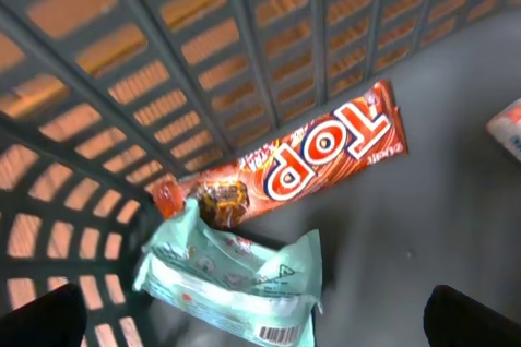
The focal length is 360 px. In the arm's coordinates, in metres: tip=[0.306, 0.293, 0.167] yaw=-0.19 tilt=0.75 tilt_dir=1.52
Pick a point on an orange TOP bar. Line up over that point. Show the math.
Orange TOP bar: pixel (317, 156)
Going straight down, the gripper lands at: (275, 293)
Offset right in the image ≈ 0.027 m
Offset up in the image ≈ 0.085 m
Image right, in the arm's axes = (cos(yaw), sin(yaw)) = (cos(-0.19), sin(-0.19)) = (0.982, -0.189)
Image up, in the arm's axes = (-sin(yaw), cos(yaw)) = (0.189, 0.982)
Move = offset right · image right + offset up · image up = 0.027 · (0.982, -0.189) + 0.085 · (0.189, 0.982) = (0.043, 0.078) m
Target = tip + move = (0.306, 0.293) + (0.043, 0.078) = (0.349, 0.371) m
Length of the move = √(0.043² + 0.078²) = 0.089 m
Lined up to begin with (within 0.02 m)? 0.089 ≥ 0.02, so no
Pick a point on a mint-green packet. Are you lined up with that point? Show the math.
Mint-green packet: pixel (228, 283)
Going straight down, the gripper lands at: (275, 293)
Offset right in the image ≈ -0.028 m
Offset up in the image ≈ 0.006 m
Image right, in the arm's axes = (cos(yaw), sin(yaw)) = (cos(-0.19), sin(-0.19)) = (0.982, -0.189)
Image up, in the arm's axes = (-sin(yaw), cos(yaw)) = (0.189, 0.982)
Move = offset right · image right + offset up · image up = -0.028 · (0.982, -0.189) + 0.006 · (0.189, 0.982) = (-0.026, 0.011) m
Target = tip + move = (0.306, 0.293) + (-0.026, 0.011) = (0.280, 0.304) m
Length of the move = √((-0.026)² + 0.011²) = 0.028 m
Lined up (within 0.02 m)? 0.028 ≥ 0.02, so no
